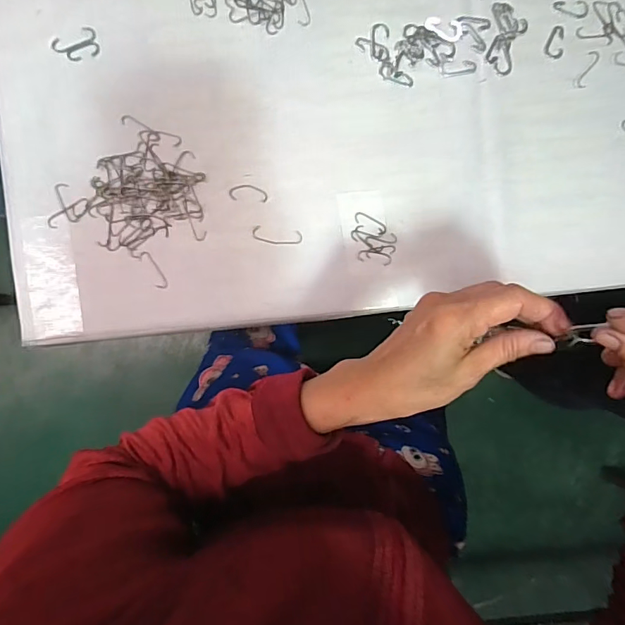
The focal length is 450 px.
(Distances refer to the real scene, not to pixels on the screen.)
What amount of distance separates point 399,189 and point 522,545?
4.210ft

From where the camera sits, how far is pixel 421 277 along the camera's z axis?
0.462 metres

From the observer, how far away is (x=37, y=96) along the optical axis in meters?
0.441

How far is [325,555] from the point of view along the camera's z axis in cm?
26.6

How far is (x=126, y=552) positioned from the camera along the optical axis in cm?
23.2

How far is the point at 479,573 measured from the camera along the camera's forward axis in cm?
130.0

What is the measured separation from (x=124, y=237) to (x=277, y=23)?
0.262 m

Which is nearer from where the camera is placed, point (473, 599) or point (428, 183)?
point (428, 183)

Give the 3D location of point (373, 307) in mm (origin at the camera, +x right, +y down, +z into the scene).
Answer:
(63, -5, 462)

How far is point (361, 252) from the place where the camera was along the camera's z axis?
459mm

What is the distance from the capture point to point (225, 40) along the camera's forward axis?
17.77 inches

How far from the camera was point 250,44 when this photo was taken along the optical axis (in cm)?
45.0

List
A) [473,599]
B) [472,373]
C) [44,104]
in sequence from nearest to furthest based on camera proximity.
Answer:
[472,373] < [44,104] < [473,599]

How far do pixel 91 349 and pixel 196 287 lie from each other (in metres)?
0.892

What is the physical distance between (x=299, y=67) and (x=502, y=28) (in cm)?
21.1

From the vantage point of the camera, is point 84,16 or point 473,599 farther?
point 473,599

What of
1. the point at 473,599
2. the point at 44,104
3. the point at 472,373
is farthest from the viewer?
the point at 473,599

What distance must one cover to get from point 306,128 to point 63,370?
3.547 ft

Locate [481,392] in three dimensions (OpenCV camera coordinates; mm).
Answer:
(498, 235, 1331)

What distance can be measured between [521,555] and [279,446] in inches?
52.44

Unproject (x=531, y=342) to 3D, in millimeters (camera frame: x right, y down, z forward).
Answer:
(132, 18, 272)

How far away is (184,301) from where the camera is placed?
45.7cm

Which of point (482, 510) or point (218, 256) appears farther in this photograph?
point (482, 510)
